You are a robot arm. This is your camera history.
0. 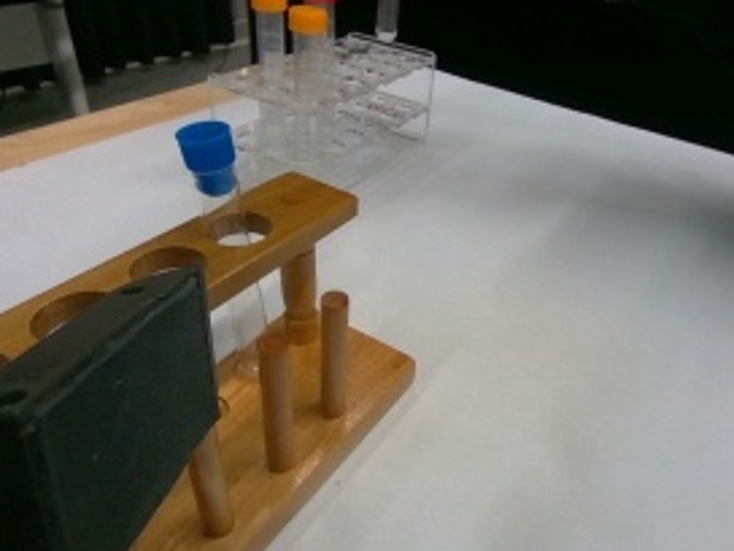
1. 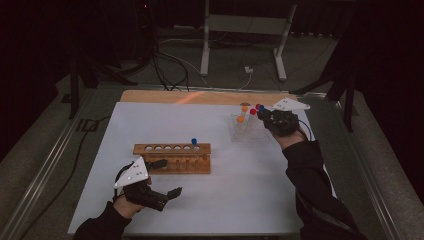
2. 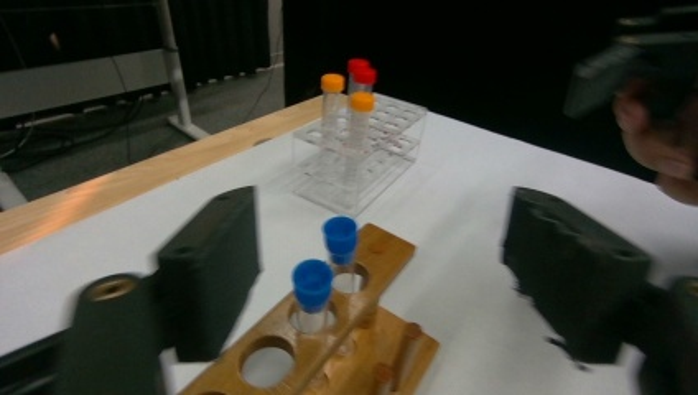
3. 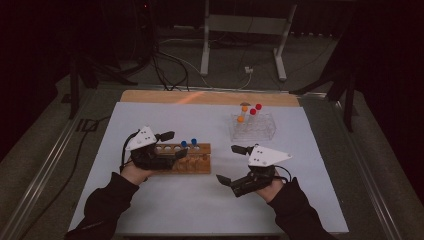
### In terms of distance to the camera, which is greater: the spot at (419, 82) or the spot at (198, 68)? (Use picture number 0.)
spot at (198, 68)

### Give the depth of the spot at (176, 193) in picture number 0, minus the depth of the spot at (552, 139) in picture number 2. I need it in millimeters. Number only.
-458

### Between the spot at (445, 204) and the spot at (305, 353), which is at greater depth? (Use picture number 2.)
spot at (445, 204)

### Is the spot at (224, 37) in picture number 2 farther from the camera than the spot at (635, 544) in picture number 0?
yep

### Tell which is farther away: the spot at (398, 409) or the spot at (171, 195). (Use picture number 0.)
spot at (171, 195)

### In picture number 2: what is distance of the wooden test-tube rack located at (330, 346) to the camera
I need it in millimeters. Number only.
156

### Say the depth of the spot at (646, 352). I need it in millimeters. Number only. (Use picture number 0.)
287

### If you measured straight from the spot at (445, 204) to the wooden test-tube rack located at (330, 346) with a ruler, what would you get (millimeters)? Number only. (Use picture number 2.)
272

